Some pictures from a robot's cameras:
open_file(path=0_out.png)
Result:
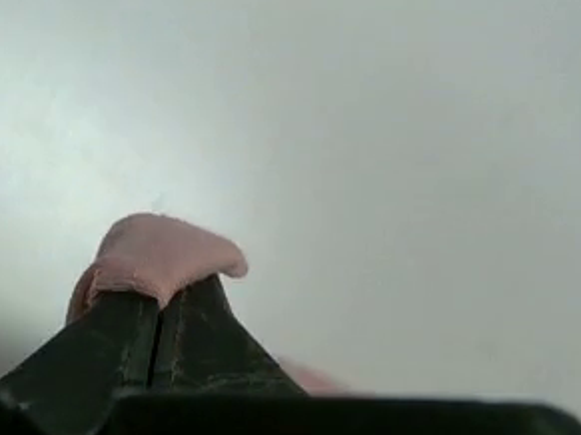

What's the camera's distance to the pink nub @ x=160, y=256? It's 13.6 cm away.
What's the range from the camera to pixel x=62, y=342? Approximately 9.5 cm.
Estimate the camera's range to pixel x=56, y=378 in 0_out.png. Looks like 8.3 cm.
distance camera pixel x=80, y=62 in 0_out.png 42.7 cm.
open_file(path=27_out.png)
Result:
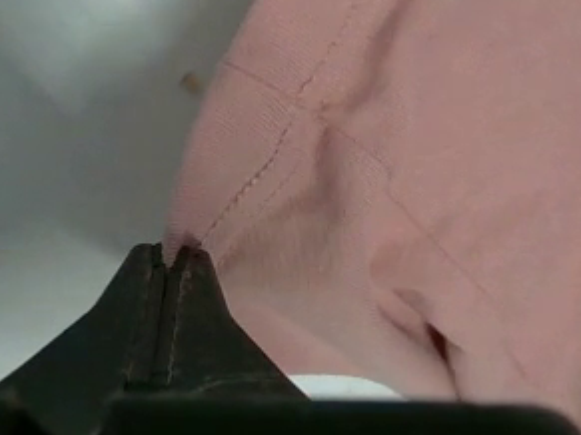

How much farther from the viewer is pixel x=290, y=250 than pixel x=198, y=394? Something like 8.8 cm.
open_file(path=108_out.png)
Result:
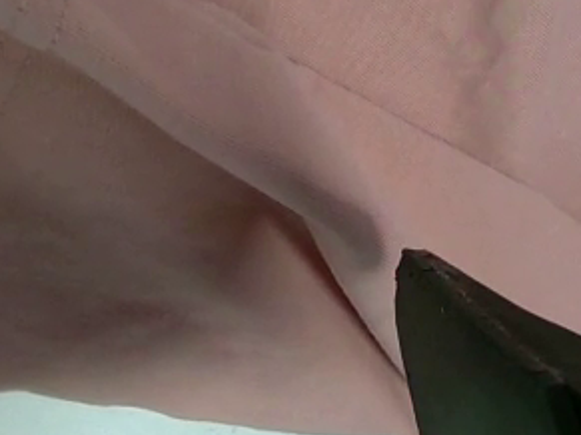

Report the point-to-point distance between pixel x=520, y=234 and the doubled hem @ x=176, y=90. Close to 12.2 cm.
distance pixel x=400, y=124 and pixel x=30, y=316 9.9 cm or so.
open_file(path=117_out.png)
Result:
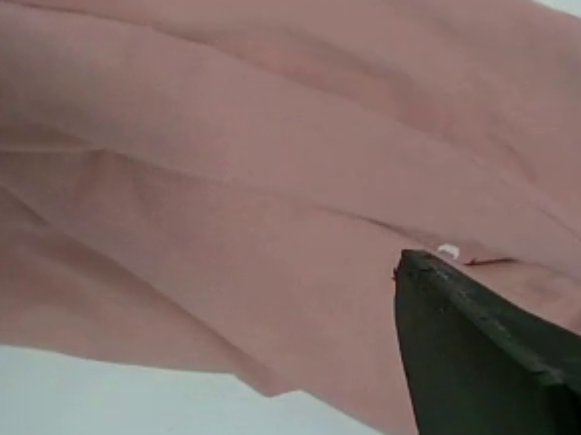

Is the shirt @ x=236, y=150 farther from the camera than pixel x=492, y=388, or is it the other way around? The shirt @ x=236, y=150, I'd say.
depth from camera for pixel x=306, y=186 Close to 31.8 cm.
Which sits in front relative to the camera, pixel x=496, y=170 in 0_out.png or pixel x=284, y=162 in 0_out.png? Pixel x=284, y=162 in 0_out.png is the nearer one.
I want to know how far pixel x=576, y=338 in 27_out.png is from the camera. It's roughly 21.1 cm from the lens.
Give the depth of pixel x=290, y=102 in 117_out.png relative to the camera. About 29.9 cm.
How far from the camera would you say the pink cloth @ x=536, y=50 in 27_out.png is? Its depth is about 16.6 cm.
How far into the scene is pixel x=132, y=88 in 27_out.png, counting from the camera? Pixel x=132, y=88 in 27_out.png sits about 15.5 cm away.
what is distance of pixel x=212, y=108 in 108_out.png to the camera About 15.0 cm.
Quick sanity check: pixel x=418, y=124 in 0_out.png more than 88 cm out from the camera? no
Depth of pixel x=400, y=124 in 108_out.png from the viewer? 19.6 cm or so.
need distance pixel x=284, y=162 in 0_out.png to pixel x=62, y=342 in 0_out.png I get 39.4 cm.
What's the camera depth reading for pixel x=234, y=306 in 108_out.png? That's 18.7 cm.
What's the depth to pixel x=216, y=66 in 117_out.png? 27.4 cm or so.
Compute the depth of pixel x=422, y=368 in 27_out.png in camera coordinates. It's 19.7 cm away.
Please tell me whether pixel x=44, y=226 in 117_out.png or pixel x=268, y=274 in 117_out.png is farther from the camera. Farther: pixel x=268, y=274 in 117_out.png
